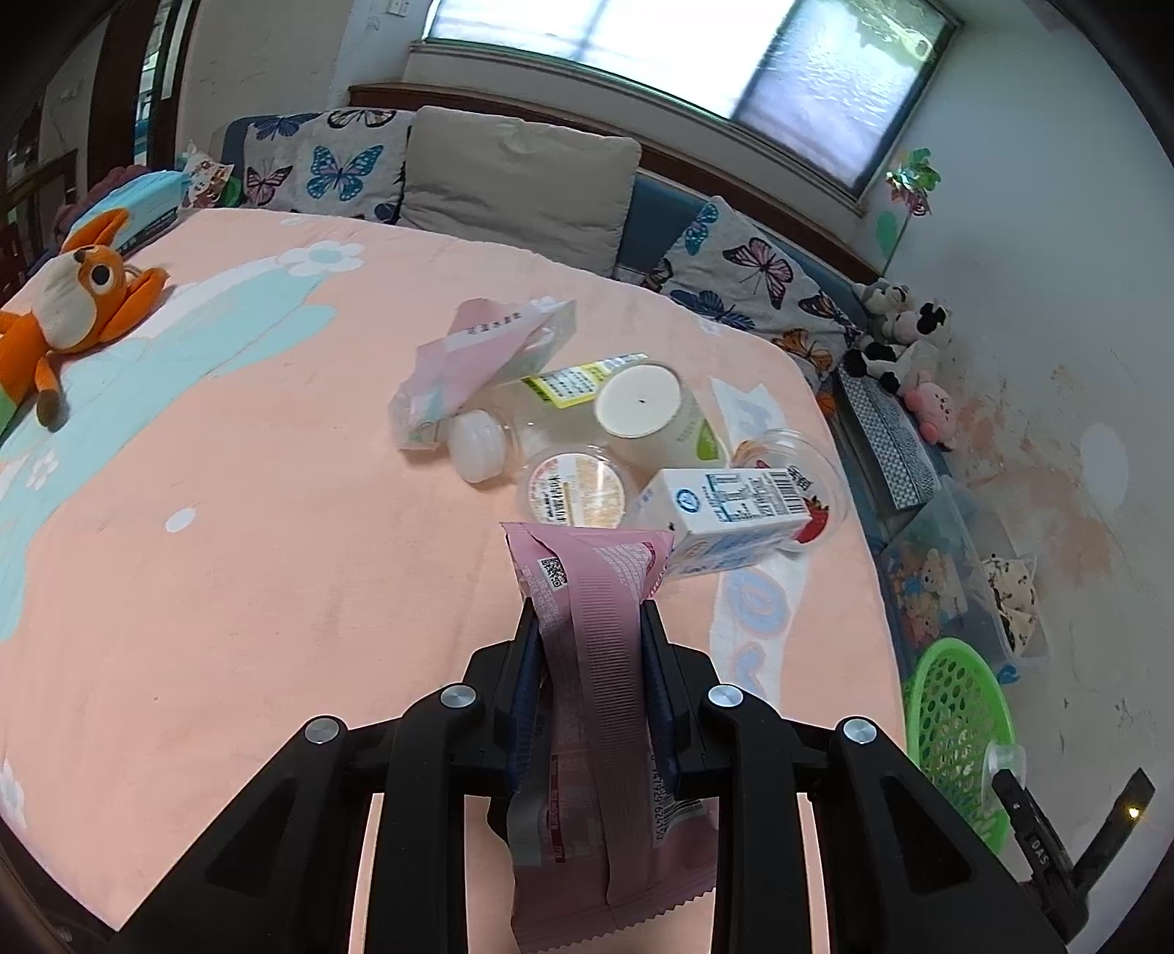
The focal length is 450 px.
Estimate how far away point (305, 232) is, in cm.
39.3
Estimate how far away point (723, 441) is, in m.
0.392
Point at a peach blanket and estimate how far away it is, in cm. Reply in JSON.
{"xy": [226, 561], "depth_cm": 18.3}
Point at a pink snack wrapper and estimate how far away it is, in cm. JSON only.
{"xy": [605, 849], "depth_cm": 9.3}
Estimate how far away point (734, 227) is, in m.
0.987
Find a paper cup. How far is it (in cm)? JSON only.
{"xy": [654, 422], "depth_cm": 23.0}
